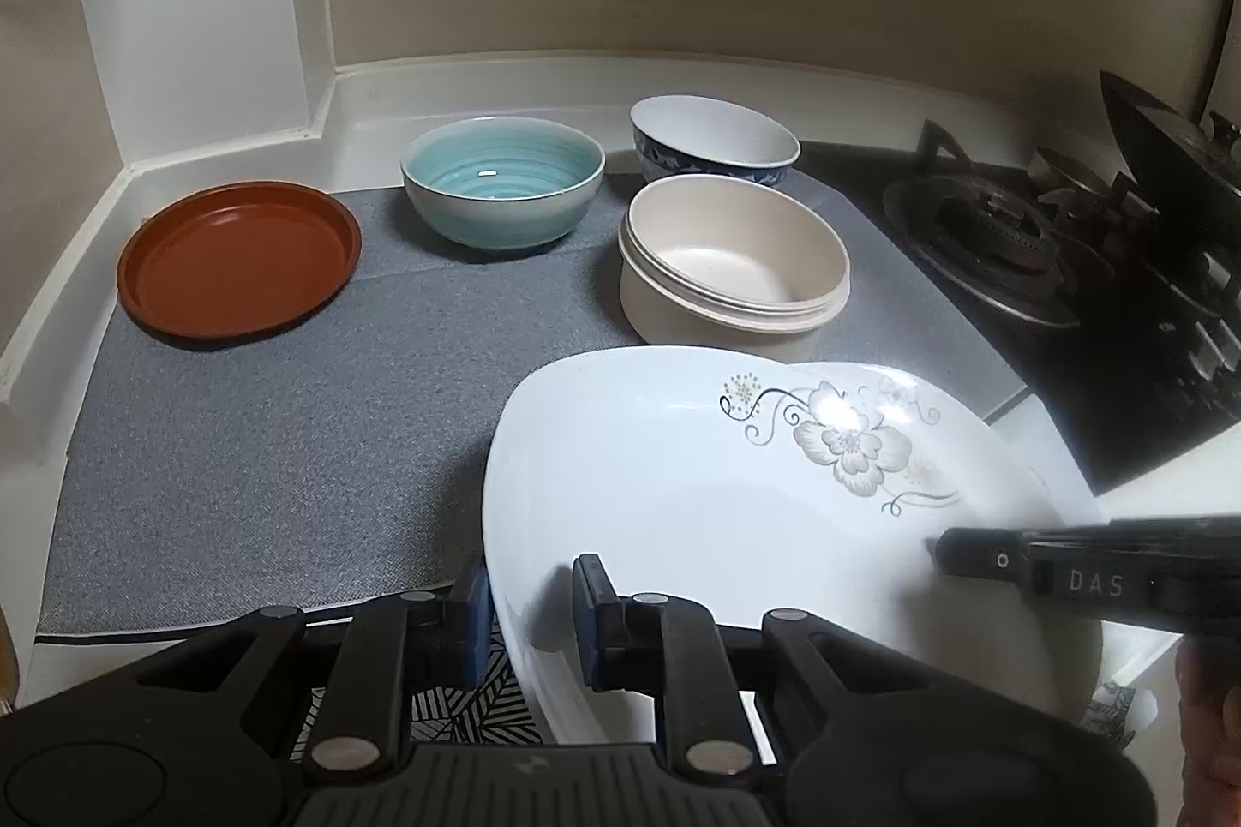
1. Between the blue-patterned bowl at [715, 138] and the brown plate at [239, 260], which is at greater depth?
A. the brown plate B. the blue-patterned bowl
B
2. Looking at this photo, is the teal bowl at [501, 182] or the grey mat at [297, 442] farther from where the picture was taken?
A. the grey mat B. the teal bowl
B
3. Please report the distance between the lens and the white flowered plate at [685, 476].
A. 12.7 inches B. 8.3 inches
B
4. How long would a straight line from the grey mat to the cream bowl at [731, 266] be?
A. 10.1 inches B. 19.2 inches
A
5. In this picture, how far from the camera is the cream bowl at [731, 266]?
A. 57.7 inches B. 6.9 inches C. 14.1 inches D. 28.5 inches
C
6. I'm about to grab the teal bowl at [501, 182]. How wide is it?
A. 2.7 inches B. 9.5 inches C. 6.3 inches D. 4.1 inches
D
